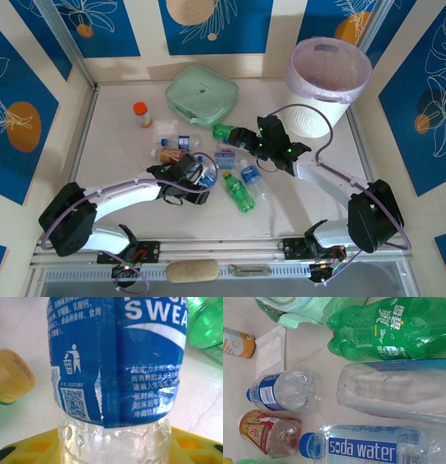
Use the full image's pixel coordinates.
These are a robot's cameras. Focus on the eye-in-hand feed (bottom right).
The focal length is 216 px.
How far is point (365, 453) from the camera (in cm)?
18.6
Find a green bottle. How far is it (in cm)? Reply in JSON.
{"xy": [405, 324], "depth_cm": 17.3}
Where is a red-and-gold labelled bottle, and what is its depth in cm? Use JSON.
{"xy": [267, 434], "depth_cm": 29.3}
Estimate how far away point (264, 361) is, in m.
0.420
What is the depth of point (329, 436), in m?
0.222
